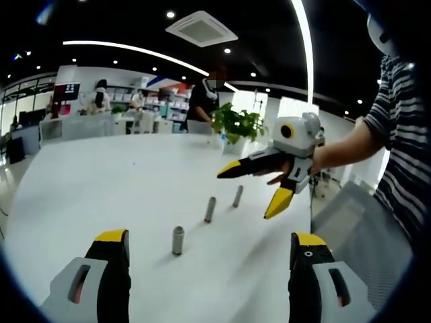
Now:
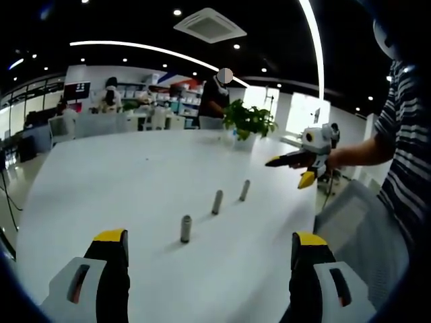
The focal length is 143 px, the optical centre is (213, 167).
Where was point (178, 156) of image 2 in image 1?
[167, 160]
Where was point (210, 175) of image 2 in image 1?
[200, 181]
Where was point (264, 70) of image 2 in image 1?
[253, 74]
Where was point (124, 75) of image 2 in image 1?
[114, 77]
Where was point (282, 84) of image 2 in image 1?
[271, 89]
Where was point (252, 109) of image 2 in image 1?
[242, 112]
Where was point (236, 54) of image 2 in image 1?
[226, 59]
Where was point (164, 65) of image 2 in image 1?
[154, 68]
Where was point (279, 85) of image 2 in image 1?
[267, 90]
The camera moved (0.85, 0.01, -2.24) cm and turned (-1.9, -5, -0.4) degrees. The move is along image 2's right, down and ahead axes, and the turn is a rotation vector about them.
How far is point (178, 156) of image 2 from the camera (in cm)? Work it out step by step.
Match in image 1: (167, 160)
Lens distortion: small
With the camera's turn undone = (167, 160) rotated by (1.9, 5, 0.4) degrees = (180, 155)
Parallax in x = 180 − 178 = 2 px, too small to triangulate
Estimated depth ≈ 61.3 cm
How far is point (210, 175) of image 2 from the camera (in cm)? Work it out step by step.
Match in image 1: (200, 181)
Lens distortion: small
With the camera's turn undone = (200, 181) rotated by (1.9, 5, 0.4) degrees = (212, 176)
Parallax in x = 212 − 210 = 2 px, too small to triangulate
Estimated depth ≈ 47.8 cm
